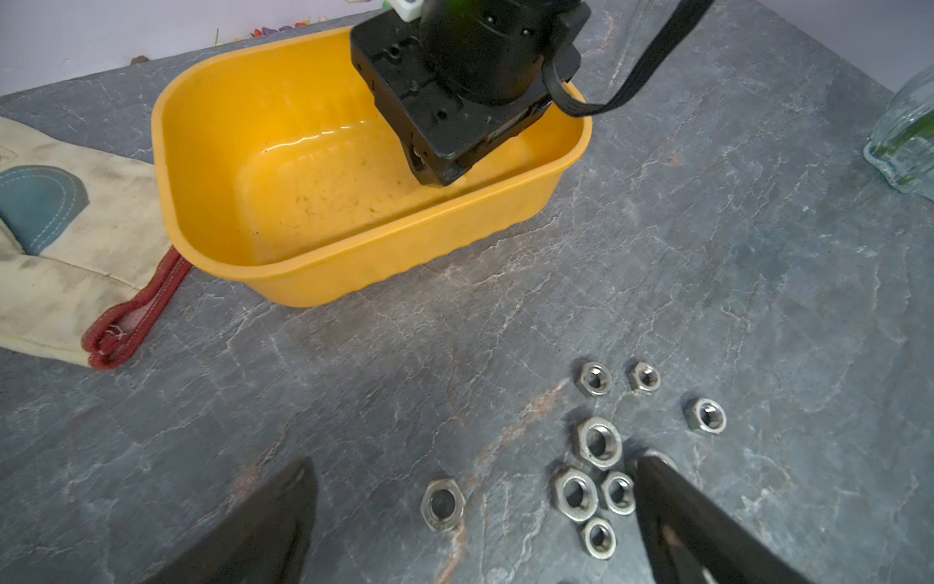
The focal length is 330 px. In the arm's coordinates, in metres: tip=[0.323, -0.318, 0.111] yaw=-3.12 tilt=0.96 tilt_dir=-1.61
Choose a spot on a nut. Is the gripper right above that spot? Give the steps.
Nut: at (442, 501)
Where the gripper would land: (458, 474)
Gap right in the image ≈ -0.008 m
Gap up in the image ≈ -0.012 m
Image right, in the arm's axes = (cos(yaw), sin(yaw)) = (cos(-3.12), sin(-3.12)) = (-1.000, -0.022)
Image up, in the arm's axes = (-sin(yaw), cos(yaw)) = (0.022, -1.000)
Move = gap right × image right + gap up × image up = -0.008 × (-1.000, -0.022) + (-0.012) × (0.022, -1.000) = (0.008, 0.012) m
Goal = tip + move = (0.323, -0.318) + (0.008, 0.012) = (0.331, -0.306) m
Length of the move = √(0.008² + 0.012²) = 0.014 m
Lined up (within 0.02 m)? 0.014 < 0.02, so yes
